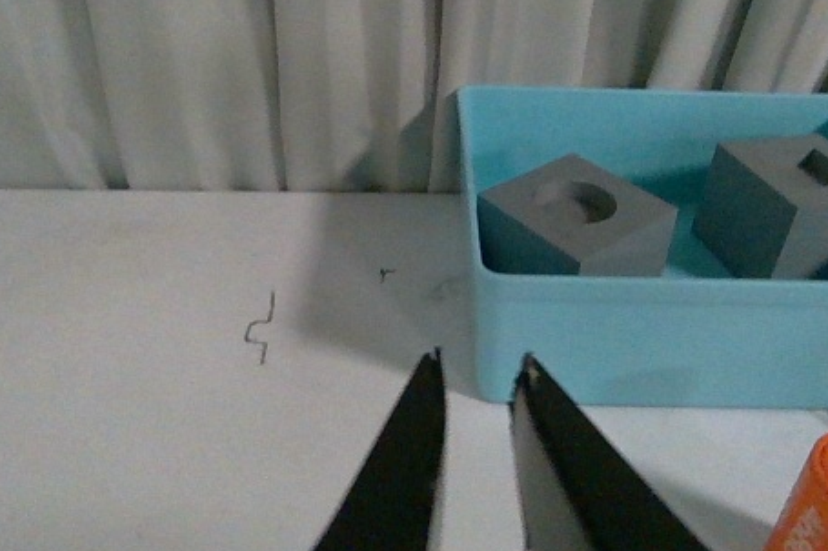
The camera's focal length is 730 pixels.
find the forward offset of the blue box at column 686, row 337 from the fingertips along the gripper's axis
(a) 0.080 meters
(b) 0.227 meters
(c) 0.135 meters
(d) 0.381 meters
(b) 0.227 meters

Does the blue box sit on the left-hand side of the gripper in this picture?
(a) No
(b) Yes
(a) No

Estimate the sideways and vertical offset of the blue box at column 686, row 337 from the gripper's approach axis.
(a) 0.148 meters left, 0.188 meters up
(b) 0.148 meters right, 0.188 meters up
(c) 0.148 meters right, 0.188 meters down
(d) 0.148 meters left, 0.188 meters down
(c) 0.148 meters right, 0.188 meters down

